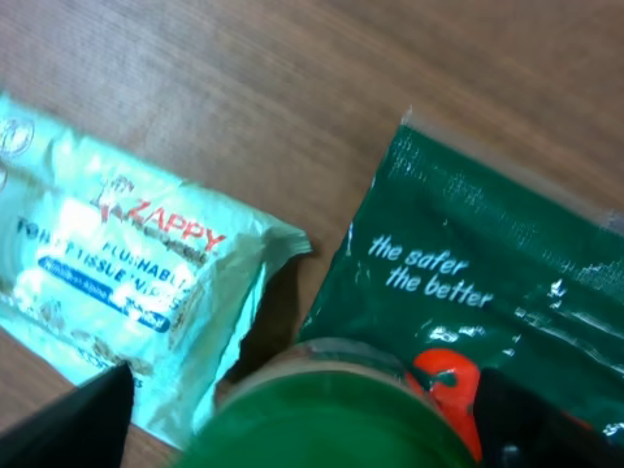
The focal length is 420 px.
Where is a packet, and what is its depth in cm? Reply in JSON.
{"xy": [76, 246], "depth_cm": 13.4}
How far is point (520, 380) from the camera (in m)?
0.145
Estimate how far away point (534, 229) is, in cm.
14.7
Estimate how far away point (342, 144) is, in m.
0.157
